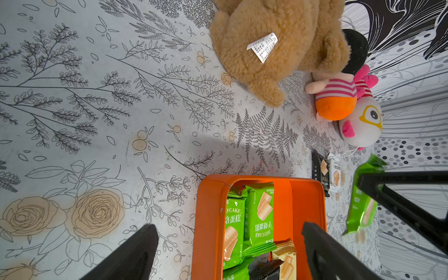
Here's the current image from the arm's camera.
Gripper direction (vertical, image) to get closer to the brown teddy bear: up.
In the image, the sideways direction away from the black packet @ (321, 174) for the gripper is left.
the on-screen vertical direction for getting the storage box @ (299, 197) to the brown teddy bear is up
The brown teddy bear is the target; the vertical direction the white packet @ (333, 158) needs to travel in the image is up.
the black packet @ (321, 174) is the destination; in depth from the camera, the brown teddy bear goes farther
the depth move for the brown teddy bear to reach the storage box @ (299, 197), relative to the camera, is farther
